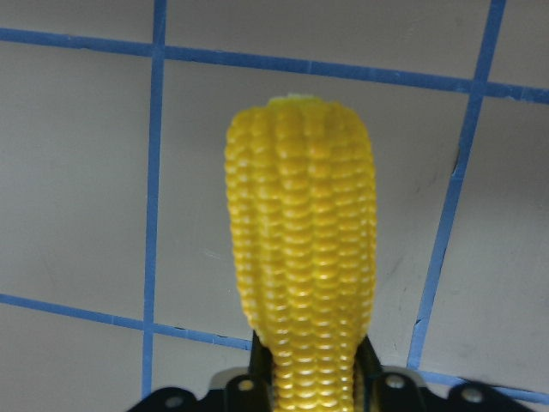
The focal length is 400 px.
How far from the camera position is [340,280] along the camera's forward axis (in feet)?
0.43

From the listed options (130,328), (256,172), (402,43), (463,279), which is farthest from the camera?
(130,328)

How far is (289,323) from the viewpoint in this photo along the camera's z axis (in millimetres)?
132

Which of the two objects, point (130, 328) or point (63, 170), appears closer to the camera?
point (63, 170)

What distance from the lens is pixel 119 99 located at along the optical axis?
316 millimetres

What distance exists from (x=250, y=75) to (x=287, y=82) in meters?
0.03

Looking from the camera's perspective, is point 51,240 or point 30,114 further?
point 51,240

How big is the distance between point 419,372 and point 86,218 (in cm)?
31.8

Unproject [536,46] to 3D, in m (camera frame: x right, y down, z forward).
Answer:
(0.177, -0.109, 0.270)

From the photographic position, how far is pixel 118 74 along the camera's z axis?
1.020 ft

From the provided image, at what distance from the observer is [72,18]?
11.98 inches

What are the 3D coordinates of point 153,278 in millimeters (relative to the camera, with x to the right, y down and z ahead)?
(-110, 65, 352)

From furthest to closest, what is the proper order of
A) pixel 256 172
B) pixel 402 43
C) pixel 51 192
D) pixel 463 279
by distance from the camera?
pixel 51 192, pixel 463 279, pixel 402 43, pixel 256 172

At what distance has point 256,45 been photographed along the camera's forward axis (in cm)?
29.3

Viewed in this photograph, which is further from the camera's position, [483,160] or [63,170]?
[63,170]

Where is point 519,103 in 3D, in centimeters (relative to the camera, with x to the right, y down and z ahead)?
(17.1, -7.2, 28.1)

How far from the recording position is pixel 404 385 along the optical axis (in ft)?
0.36

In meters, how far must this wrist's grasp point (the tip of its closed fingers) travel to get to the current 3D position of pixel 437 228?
0.19

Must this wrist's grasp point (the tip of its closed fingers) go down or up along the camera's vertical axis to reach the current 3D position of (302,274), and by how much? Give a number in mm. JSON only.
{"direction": "up", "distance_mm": 36}

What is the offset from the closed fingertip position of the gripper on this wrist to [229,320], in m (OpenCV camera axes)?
(-0.055, 0.044, 0.192)

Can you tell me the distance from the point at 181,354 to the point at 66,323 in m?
0.11

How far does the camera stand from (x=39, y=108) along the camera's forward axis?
0.33 metres

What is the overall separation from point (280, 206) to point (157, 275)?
25.8 centimetres

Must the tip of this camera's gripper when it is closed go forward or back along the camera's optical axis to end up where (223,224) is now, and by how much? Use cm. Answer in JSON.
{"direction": "forward", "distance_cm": 17.1}

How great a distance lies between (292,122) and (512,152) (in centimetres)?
23.5

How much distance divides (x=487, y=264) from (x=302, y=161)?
254 millimetres

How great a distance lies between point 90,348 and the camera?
0.38 m
